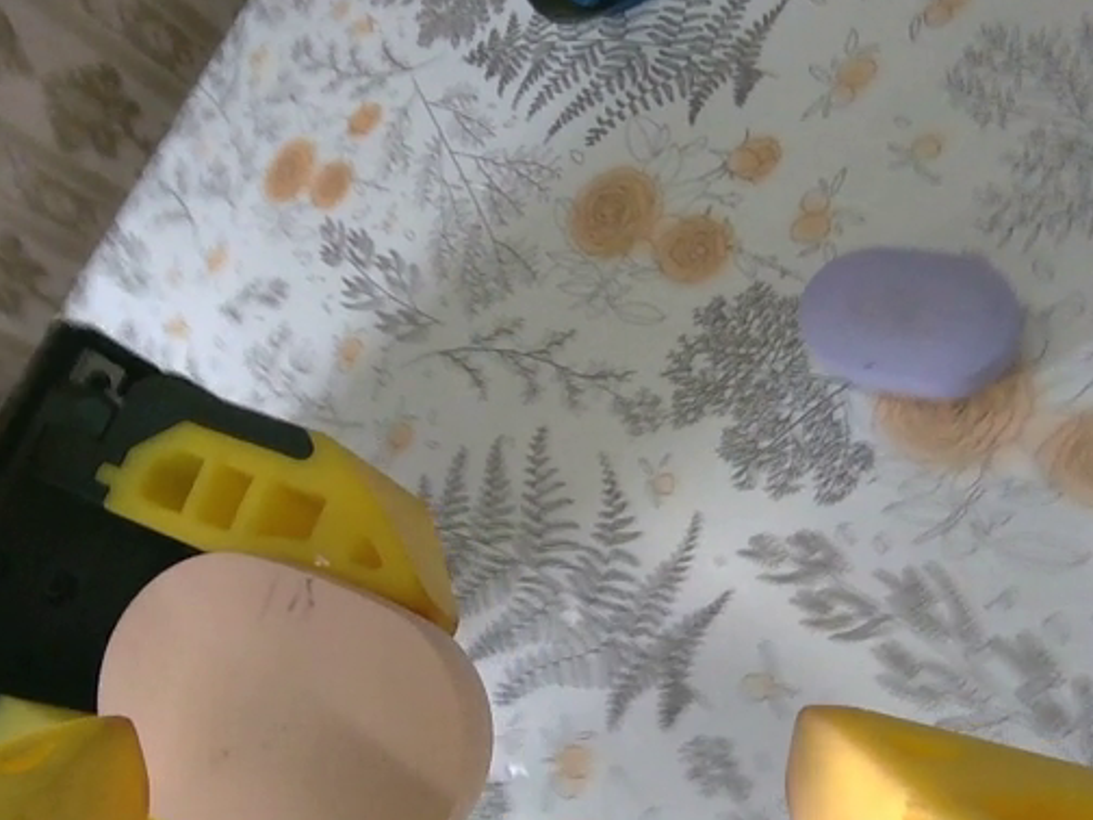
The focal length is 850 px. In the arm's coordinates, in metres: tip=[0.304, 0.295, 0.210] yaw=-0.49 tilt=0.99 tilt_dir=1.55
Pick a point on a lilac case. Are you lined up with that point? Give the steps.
Lilac case: pixel (920, 324)
Where the gripper would land if it went straight down: (854, 767)
Error right in the picture ~ 0.046 m
Error up in the picture ~ 0.115 m
Picture right, in the arm's axes = (cos(yaw), sin(yaw)) = (cos(-0.49), sin(-0.49)) = (0.882, -0.471)
Picture up, in the arm's axes = (-sin(yaw), cos(yaw)) = (0.471, 0.882)
Move = error right * picture right + error up * picture up = 0.046 * (0.882, -0.471) + 0.115 * (0.471, 0.882) = (0.095, 0.080) m
Target = tip + move = (0.304, 0.295) + (0.095, 0.080) = (0.399, 0.375) m
Length of the move = sqrt(0.095**2 + 0.080**2) = 0.124 m
Lined up (within 0.02 m)? 0.124 >= 0.02, so no
